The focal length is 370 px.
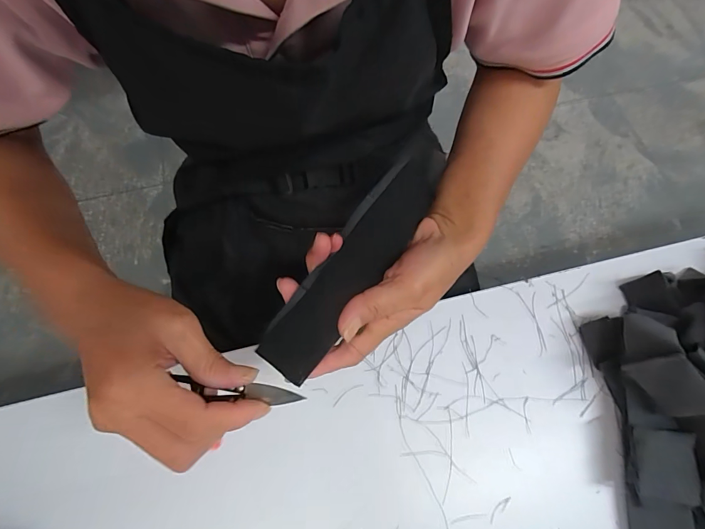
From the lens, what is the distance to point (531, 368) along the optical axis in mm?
354

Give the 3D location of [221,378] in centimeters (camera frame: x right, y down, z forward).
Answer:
(-7.4, 6.4, 20.9)

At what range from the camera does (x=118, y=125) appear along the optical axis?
1.43 metres

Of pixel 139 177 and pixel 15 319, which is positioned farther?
pixel 139 177

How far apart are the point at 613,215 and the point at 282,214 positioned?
5.061 ft

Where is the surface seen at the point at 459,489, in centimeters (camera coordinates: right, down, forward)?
(9.1, 19.1, 31.5)

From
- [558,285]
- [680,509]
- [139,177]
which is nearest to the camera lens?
[680,509]

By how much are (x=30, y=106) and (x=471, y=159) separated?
320mm

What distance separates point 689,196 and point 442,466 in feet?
5.92

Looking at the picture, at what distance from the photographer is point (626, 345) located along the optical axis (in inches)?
12.83

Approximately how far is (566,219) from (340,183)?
1332mm

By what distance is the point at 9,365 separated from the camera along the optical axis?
1108 millimetres

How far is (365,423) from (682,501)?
254 mm

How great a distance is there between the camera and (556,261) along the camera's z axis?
1291 millimetres

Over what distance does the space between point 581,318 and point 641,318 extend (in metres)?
0.06

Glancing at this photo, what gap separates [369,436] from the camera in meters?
0.33

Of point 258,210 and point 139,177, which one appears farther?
point 139,177

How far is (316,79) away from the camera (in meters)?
0.18

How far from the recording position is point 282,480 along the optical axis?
0.31 metres

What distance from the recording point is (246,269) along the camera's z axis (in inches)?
15.95

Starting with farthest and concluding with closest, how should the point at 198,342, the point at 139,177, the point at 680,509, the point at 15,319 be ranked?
1. the point at 139,177
2. the point at 15,319
3. the point at 680,509
4. the point at 198,342

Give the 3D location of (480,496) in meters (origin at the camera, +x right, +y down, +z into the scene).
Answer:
(0.108, 0.195, 0.313)

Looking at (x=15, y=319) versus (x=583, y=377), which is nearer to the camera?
(x=583, y=377)
